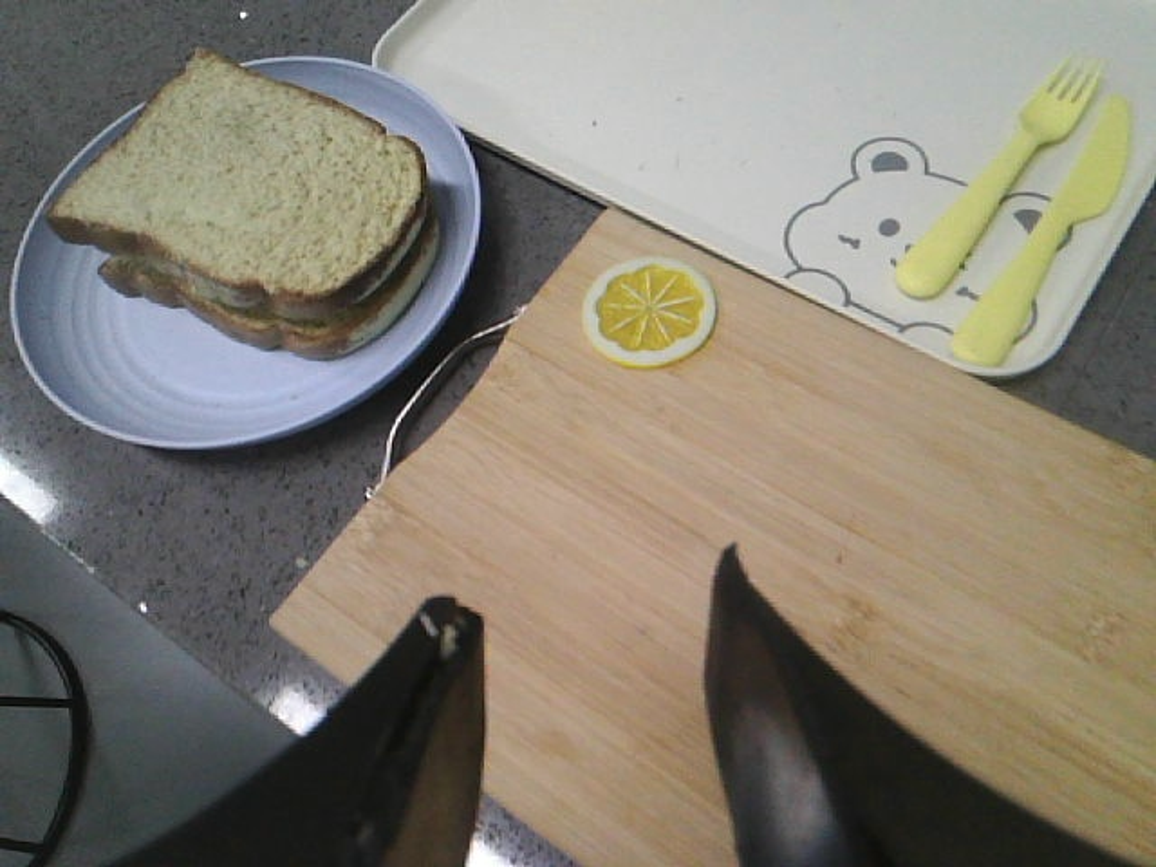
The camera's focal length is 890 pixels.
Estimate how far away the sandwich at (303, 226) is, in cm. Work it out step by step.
Physical span ~ 15.1 cm
Edges: (107, 148), (424, 274)
Span in the image = sqrt((424 - 107)**2 + (274 - 148)**2) = 341 px
Depth = focal length * physical span / span in the image = 890 * 15.1 / 341 = 39.4 cm
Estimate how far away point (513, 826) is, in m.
0.319
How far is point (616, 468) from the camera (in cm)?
36.1
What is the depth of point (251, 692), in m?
0.354
